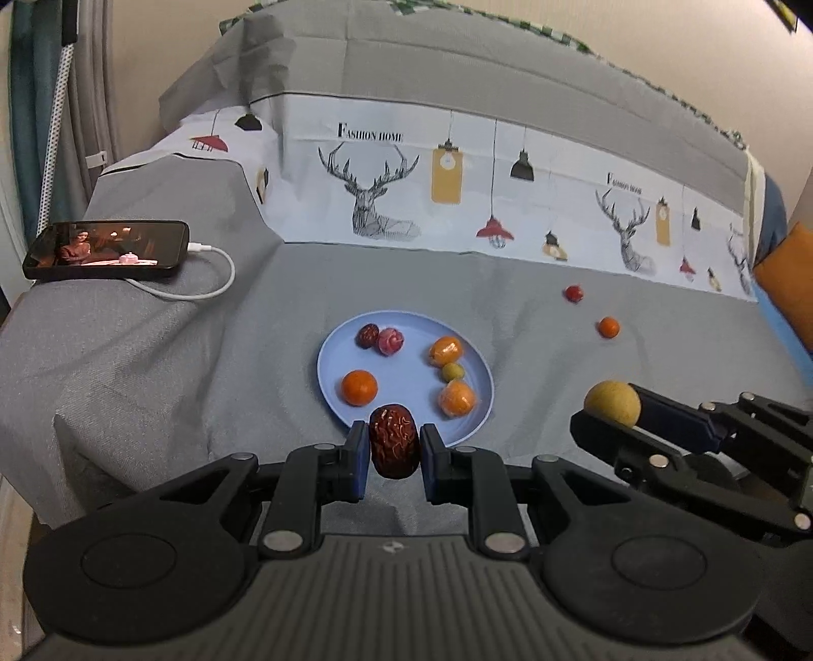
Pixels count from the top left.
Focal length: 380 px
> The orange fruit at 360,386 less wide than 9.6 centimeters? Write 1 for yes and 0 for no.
1
